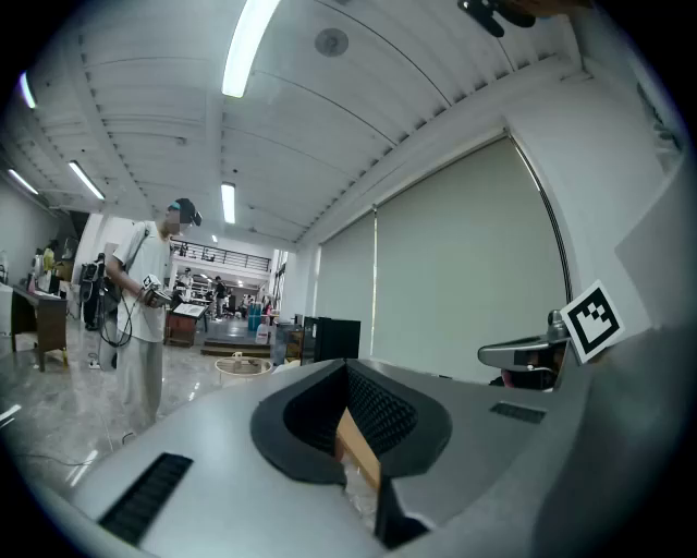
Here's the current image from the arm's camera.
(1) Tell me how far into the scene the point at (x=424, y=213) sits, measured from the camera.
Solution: 1.48 m
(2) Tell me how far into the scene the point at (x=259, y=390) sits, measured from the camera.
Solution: 0.06 m
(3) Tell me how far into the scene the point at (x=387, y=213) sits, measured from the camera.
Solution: 1.94 m
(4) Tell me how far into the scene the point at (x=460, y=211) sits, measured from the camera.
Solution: 1.17 m
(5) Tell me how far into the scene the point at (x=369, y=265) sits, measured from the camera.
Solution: 2.09 m
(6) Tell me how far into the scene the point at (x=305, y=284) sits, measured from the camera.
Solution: 3.45 m
